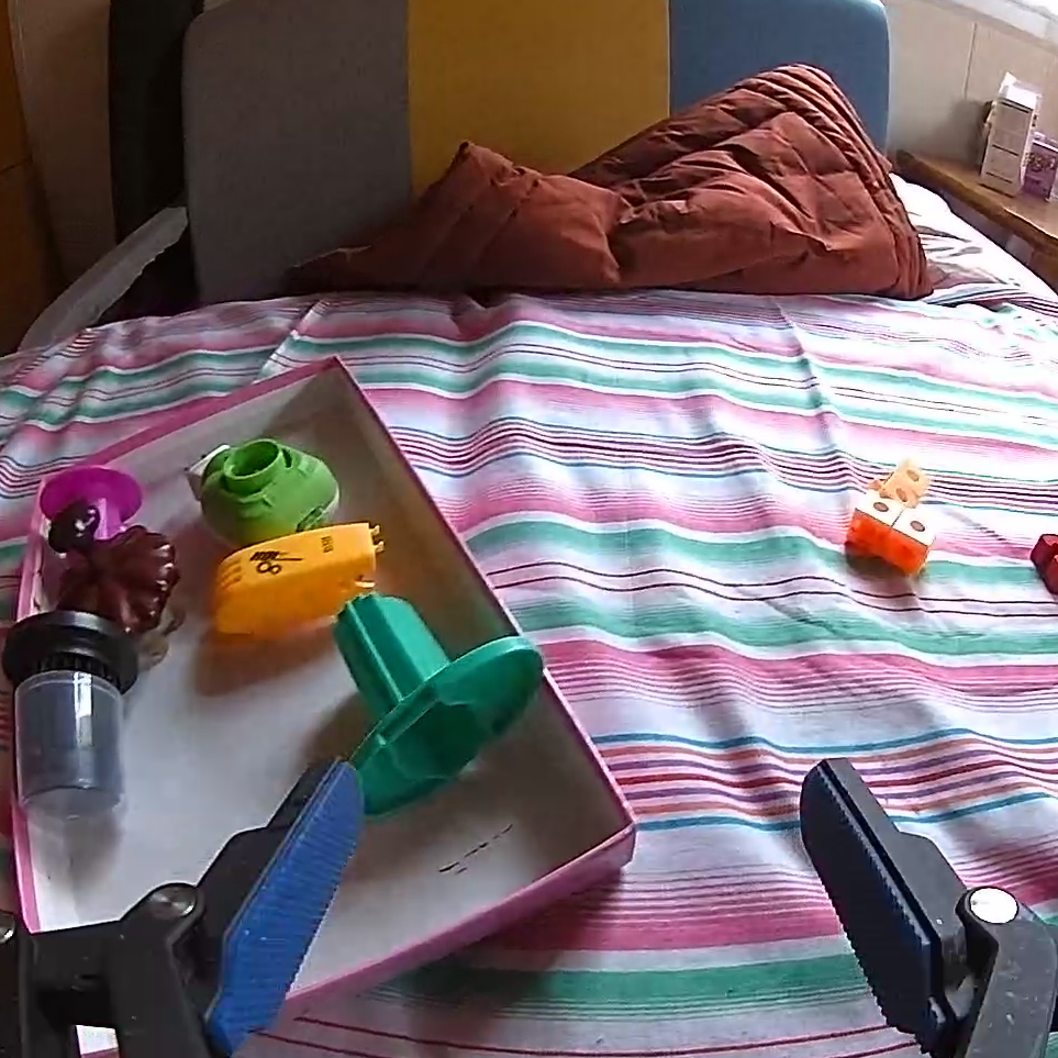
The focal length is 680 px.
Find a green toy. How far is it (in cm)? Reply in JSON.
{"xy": [434, 706], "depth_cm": 18.3}
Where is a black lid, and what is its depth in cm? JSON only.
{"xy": [87, 643], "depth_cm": 19.1}
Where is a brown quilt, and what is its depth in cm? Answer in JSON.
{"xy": [764, 186], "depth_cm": 48.7}
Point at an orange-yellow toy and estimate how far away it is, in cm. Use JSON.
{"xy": [282, 582], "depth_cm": 23.1}
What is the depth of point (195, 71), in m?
0.691
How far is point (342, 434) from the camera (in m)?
0.333
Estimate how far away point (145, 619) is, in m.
0.219
